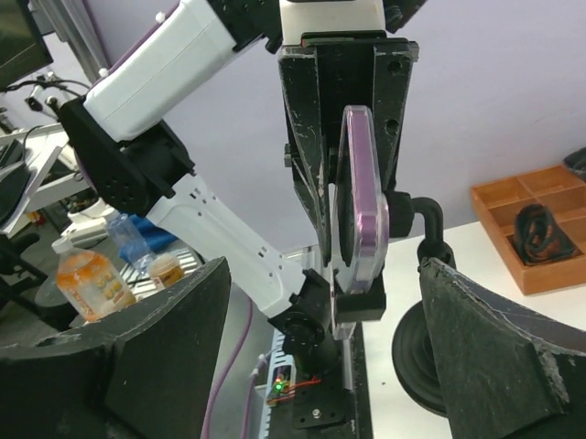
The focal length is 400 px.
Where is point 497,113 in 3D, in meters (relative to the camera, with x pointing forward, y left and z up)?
(0.672, -0.365, 0.188)

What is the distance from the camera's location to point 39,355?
0.059m

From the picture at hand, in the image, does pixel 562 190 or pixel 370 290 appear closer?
pixel 370 290

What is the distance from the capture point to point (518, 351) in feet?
0.225

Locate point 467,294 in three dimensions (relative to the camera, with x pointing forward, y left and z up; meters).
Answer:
(0.099, -0.045, -0.019)

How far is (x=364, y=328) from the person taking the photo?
1.986ft

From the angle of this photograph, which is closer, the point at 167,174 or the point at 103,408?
the point at 103,408

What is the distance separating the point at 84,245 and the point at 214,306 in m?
1.318

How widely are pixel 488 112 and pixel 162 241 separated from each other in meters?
0.814

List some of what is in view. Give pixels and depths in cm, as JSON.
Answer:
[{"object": "phone", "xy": [360, 201], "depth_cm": 14.8}]

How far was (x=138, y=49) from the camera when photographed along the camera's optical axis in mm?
349

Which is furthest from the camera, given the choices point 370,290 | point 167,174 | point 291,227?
point 291,227

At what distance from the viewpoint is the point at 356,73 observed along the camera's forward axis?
223 mm

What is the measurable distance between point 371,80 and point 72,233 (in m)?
1.306

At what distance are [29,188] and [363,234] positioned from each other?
1.784 feet

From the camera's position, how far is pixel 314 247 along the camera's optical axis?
0.845 metres

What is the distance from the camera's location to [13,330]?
2628mm

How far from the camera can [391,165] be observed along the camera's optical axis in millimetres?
231
